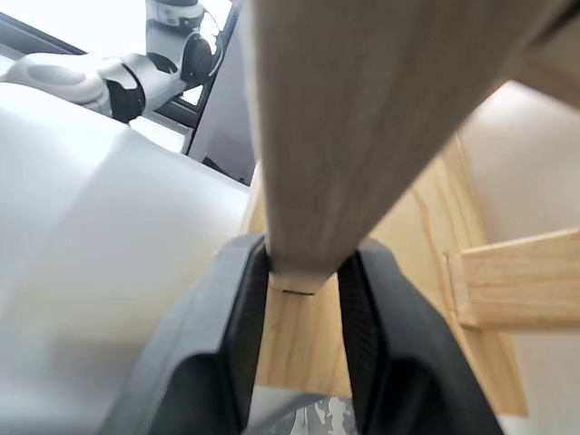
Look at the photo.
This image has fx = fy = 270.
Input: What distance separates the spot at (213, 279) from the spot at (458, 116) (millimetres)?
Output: 56
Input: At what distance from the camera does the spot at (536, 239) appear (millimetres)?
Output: 112
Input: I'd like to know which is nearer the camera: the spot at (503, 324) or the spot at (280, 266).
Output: spot at (280, 266)
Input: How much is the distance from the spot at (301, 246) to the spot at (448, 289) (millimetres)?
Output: 109
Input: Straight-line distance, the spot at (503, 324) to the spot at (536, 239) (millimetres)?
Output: 39
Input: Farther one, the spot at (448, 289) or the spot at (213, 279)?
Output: spot at (448, 289)
